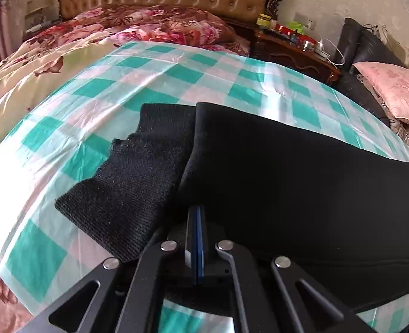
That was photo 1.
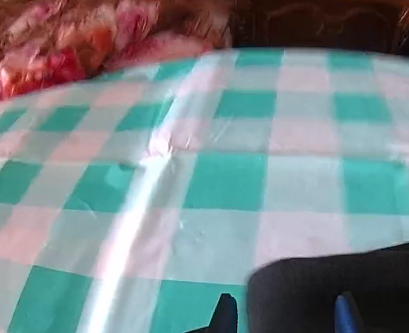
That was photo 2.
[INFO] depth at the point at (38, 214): 26.9 centimetres
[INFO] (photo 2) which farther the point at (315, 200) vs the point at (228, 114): the point at (228, 114)
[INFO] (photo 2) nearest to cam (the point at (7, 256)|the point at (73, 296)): the point at (73, 296)
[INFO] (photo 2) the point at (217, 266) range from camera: 19.9 centimetres
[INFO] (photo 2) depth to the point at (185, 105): 35.4 centimetres
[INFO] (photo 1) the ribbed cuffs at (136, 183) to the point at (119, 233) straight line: 4.5 centimetres
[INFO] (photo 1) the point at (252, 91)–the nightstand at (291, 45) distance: 82.9 centimetres
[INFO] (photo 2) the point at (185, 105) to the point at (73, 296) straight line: 22.2 centimetres
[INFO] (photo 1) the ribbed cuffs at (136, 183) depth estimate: 14.4 centimetres
